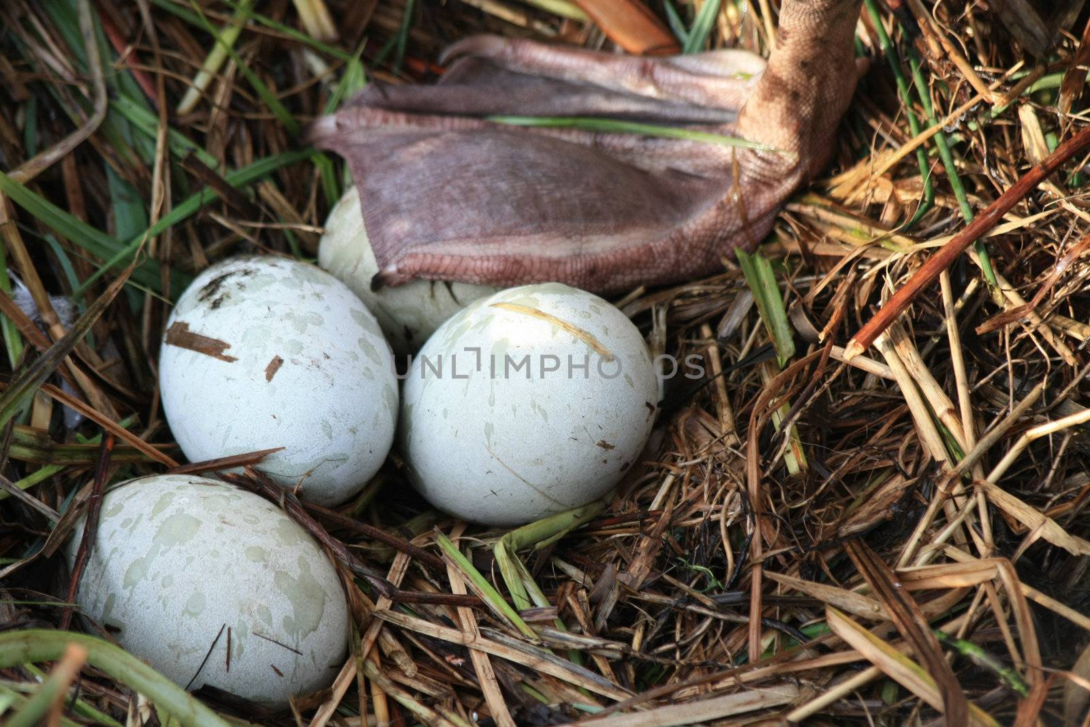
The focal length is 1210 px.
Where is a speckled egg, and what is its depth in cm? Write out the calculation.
Pixel: (215, 589)
Edges: (80, 525), (343, 659)
Apparent span = √((343 - 80)² + (659 - 525)²) = 295 px
True span ≈ 7.2 cm
Distance = focal length · true span / apparent span = 1210 · 7.2 / 295 = 29.5 cm
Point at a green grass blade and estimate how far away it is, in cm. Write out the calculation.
Pixel: (631, 129)
Edges: (488, 118), (773, 150)
Apparent span = √((773 - 488)² + (150 - 118)²) = 287 px
True span ≈ 9.4 cm
Distance = focal length · true span / apparent span = 1210 · 9.4 / 287 = 39.6 cm
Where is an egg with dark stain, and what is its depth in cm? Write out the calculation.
Pixel: (281, 376)
Edges: (183, 294), (381, 463)
Apparent span = √((381 - 183)² + (463 - 294)²) = 260 px
True span ≈ 7.2 cm
Distance = focal length · true span / apparent span = 1210 · 7.2 / 260 = 33.5 cm
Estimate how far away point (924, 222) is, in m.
0.355
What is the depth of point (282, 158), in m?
0.411
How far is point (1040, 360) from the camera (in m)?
0.324
